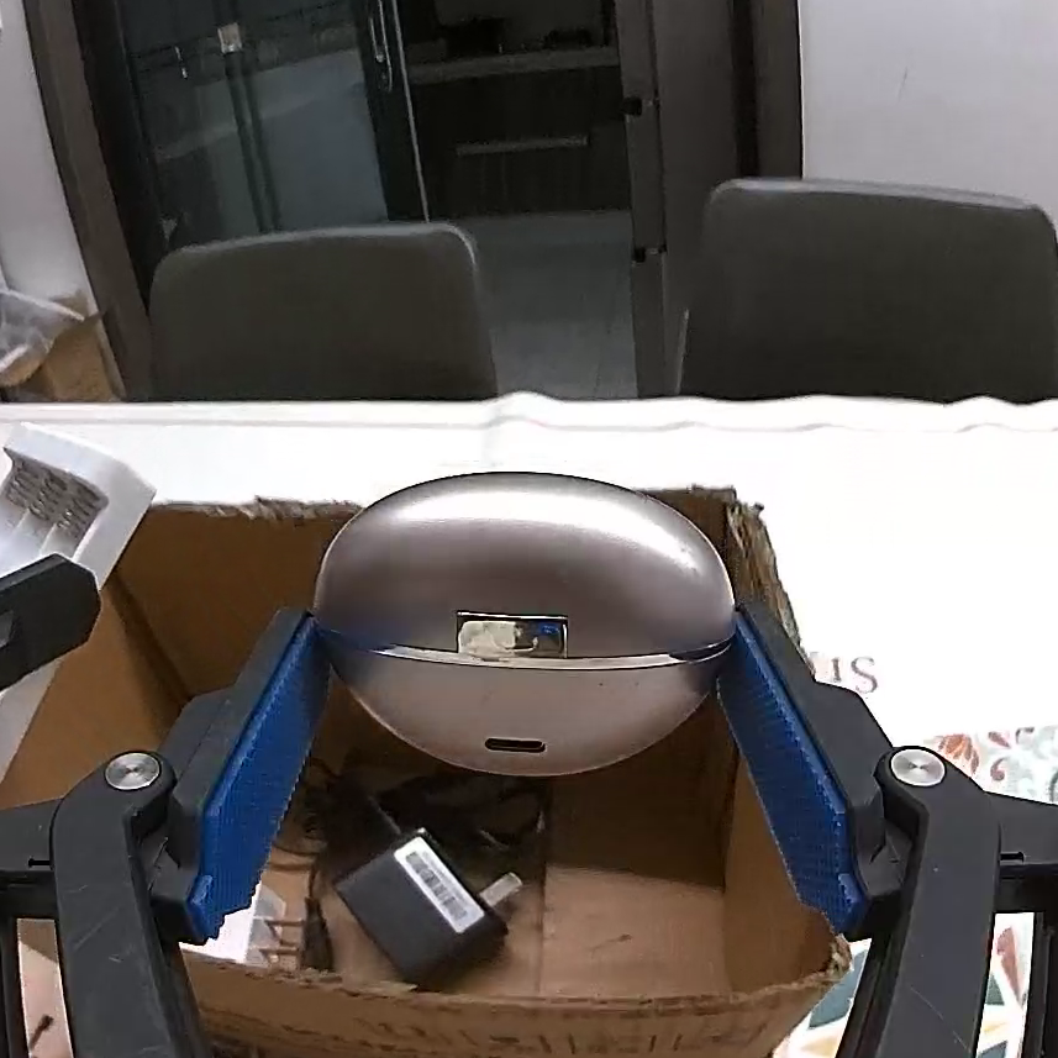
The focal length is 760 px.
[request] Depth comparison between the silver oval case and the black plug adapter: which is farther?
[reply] the black plug adapter
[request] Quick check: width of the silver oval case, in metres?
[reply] ~0.062 m
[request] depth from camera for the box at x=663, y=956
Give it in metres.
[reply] ~0.220 m
